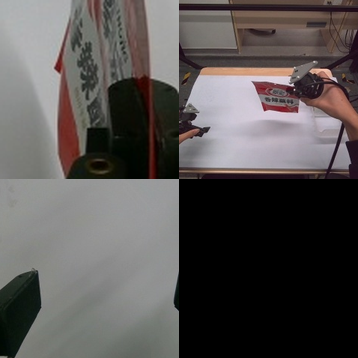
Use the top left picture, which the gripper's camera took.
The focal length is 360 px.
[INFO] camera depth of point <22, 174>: 33 centimeters.
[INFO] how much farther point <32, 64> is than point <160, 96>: 26 centimeters.
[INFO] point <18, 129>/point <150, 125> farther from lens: Point <18, 129>.
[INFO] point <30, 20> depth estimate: 38 centimeters.
